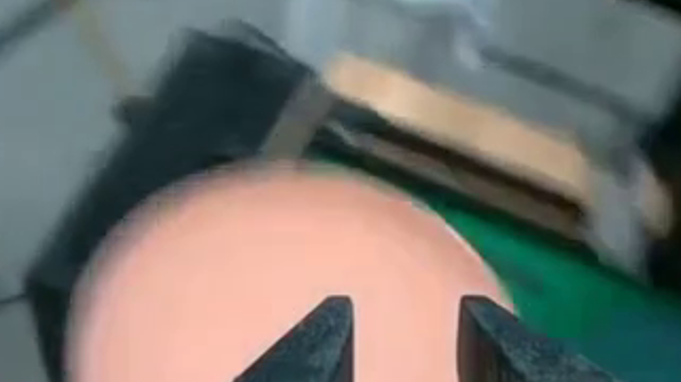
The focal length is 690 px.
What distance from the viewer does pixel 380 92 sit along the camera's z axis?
697mm

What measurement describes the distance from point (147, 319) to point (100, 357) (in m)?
0.028

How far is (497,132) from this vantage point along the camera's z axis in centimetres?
69.6

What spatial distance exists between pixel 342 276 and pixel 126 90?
1705mm

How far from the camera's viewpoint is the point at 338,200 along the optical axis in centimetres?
33.7

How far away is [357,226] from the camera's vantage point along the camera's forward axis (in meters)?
0.332

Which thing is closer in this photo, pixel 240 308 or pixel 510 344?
pixel 510 344

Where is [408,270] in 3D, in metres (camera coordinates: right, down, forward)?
(0.032, 0.037, 0.321)

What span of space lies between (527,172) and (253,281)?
0.410 metres

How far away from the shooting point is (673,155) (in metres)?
0.656

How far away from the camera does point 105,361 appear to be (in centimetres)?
27.0

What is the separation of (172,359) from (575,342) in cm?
37.8

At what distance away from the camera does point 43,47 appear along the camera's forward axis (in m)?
1.934

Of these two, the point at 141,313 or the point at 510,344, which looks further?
the point at 141,313

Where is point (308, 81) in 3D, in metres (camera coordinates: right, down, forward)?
(-0.032, -0.110, 0.702)

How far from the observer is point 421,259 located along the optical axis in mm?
324

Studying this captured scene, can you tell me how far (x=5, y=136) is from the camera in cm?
169.4

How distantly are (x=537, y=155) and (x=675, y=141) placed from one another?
0.131 m

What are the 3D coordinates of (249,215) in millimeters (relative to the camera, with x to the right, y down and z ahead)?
(-44, 12, 331)

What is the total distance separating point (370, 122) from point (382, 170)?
0.188 feet
